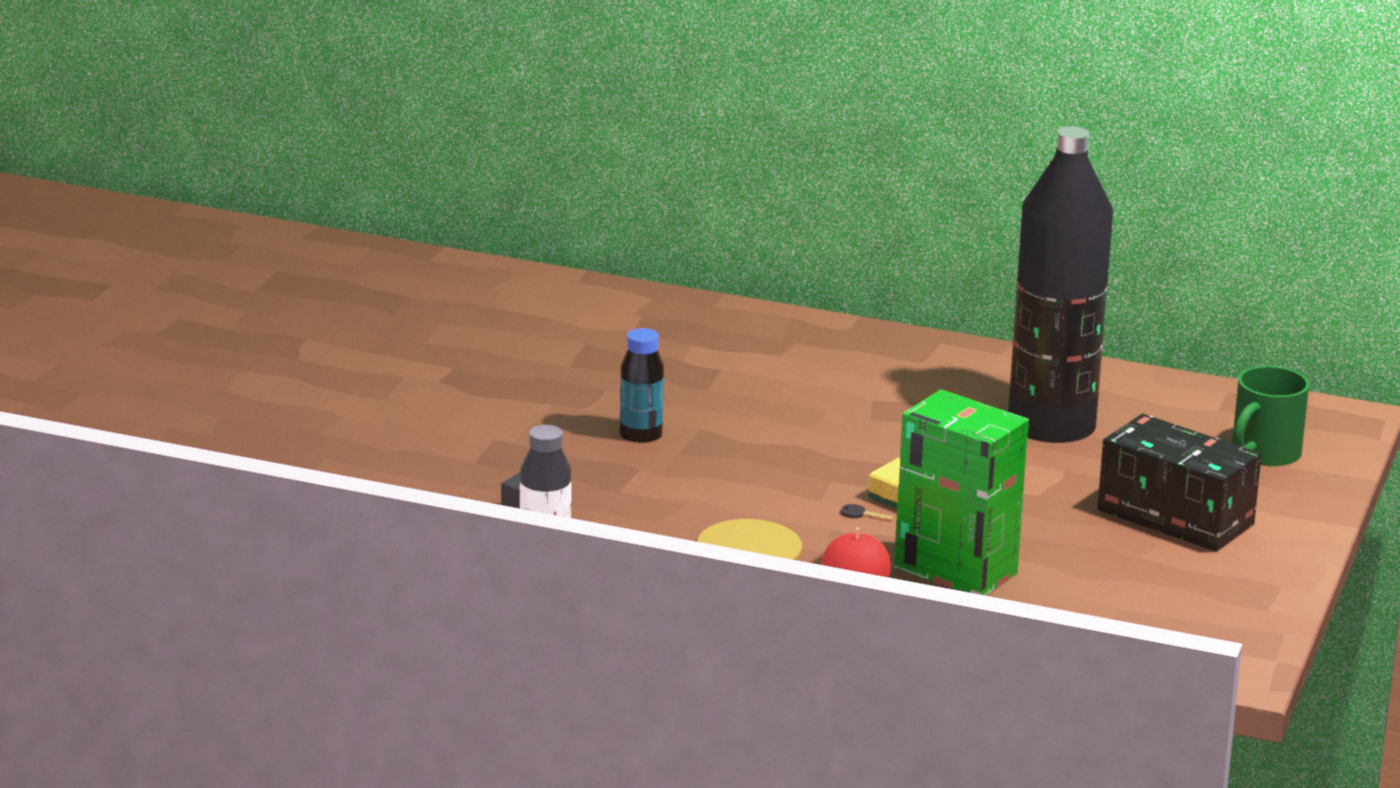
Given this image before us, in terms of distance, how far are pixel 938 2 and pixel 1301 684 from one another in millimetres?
870

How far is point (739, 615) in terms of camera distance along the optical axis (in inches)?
117.92

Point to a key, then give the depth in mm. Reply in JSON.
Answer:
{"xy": [861, 512], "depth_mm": 3588}

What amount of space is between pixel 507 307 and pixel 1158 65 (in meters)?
0.72

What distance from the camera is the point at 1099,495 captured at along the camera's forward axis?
360.3 centimetres

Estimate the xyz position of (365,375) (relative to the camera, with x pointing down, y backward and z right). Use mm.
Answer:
(-19, -3831, -337)

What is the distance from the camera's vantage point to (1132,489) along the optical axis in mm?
3576

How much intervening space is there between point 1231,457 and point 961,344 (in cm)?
45.8

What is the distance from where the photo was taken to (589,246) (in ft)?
13.49

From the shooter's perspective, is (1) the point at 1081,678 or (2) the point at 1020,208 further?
(2) the point at 1020,208

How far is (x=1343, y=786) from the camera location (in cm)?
408.4

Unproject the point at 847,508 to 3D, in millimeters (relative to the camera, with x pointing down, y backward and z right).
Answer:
(108, -3597, 139)

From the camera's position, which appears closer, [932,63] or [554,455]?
[554,455]

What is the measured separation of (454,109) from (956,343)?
610 millimetres

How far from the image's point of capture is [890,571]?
11.459ft

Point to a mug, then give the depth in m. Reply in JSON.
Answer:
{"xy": [1271, 413], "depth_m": 3.677}

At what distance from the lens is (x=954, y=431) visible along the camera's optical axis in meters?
3.40

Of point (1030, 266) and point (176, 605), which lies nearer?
point (176, 605)

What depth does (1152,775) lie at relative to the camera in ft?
9.62
